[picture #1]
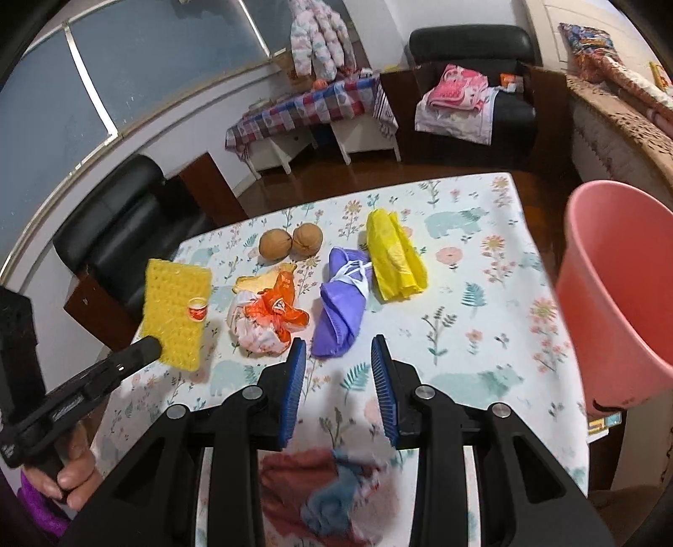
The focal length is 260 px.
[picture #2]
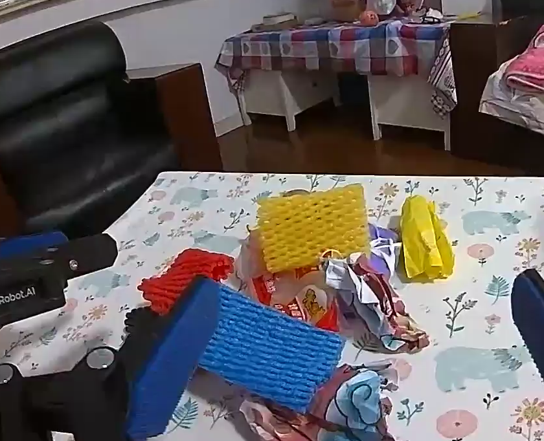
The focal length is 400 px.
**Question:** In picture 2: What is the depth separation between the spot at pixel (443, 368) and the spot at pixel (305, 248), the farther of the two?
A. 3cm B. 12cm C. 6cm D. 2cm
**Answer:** C

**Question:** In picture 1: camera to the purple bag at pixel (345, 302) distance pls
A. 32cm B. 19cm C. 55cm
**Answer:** B

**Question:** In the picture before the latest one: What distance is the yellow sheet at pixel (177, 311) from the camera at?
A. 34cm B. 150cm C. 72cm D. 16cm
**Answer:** D

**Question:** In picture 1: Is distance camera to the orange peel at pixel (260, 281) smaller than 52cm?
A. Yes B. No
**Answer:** A

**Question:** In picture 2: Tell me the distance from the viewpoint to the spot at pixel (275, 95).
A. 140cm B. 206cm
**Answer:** B

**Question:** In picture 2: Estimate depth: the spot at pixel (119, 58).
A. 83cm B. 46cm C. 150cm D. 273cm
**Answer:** C

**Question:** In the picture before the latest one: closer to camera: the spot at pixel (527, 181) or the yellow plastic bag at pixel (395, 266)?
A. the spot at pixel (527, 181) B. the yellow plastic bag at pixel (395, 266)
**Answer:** B

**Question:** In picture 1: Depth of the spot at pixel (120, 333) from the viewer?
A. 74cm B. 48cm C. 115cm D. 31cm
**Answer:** A

